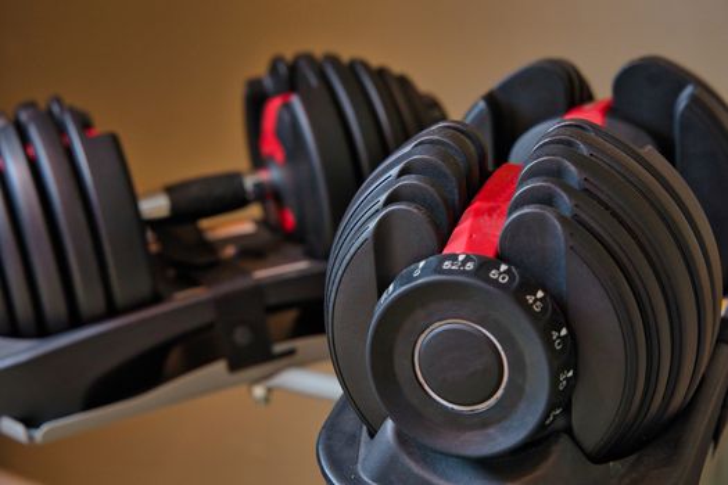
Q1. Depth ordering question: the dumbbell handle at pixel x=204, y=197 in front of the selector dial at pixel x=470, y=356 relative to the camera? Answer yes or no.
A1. No

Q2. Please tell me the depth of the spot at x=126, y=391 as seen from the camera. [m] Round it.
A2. 1.16 m

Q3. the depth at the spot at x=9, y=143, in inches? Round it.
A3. 45 in

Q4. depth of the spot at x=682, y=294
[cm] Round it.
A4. 75 cm

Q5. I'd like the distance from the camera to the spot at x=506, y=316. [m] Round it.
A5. 0.71 m

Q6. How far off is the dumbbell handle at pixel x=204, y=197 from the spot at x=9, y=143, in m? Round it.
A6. 0.21 m

